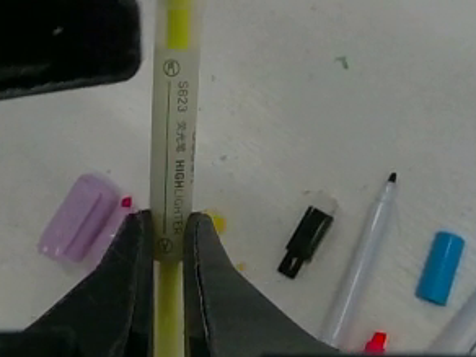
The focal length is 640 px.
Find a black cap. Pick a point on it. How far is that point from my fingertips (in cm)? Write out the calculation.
Where the fingertips would meet: at (168, 201), depth ≈ 14.9 cm
Black cap: at (304, 240), depth ≈ 28.8 cm
Ahead = object depth − fingertip depth = 28.8 − 14.9 = 13.9 cm
Right of the fingertips ≈ 5.9 cm
Down from the fingertips ≈ 3.4 cm
Total distance = √(ahead² + right² + down²) = √(13.9² + 5.9² + 3.4²) = 15.5 cm
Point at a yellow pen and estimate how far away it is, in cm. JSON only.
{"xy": [171, 17], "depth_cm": 13.5}
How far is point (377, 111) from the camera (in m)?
0.308
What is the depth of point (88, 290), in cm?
9.6
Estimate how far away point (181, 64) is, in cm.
13.4
